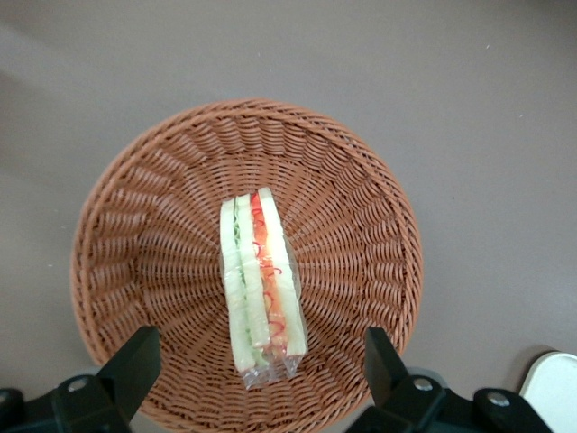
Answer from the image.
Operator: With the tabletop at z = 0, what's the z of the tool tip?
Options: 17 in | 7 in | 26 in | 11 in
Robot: 7 in
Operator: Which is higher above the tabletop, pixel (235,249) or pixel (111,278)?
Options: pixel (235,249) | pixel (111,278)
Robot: pixel (235,249)
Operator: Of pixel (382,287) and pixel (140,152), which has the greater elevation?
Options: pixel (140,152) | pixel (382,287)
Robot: pixel (140,152)
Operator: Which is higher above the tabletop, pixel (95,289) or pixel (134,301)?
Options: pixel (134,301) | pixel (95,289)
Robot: pixel (95,289)
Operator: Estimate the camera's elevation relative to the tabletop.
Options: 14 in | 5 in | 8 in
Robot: 14 in
